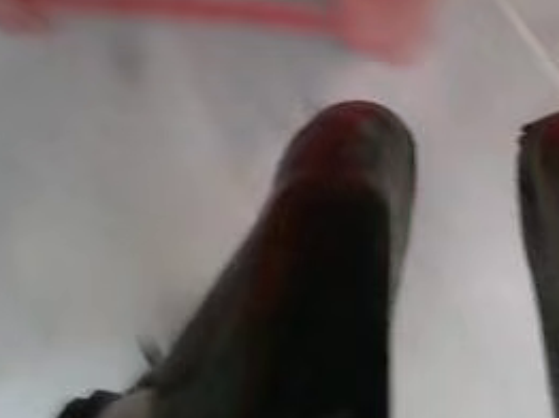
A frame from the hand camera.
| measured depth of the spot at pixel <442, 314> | 0.687 m |
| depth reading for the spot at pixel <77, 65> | 0.660 m |
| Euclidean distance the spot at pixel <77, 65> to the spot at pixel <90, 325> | 0.198 m |
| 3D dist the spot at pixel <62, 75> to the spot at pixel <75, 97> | 0.019 m |
